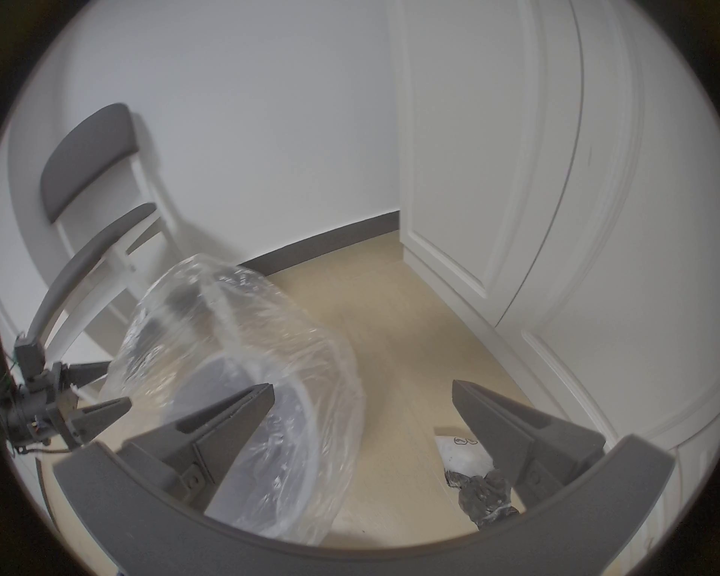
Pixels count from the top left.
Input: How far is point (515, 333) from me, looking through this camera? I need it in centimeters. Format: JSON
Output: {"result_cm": 30.3}
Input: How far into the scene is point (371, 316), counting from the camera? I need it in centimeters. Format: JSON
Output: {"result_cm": 53.9}
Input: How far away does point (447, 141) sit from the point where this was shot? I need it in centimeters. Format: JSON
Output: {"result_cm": 28.7}
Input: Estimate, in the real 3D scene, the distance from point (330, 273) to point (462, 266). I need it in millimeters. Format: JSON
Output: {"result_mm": 449}
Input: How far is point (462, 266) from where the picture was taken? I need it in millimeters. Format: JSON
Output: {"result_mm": 395}
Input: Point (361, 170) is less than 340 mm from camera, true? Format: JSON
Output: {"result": false}
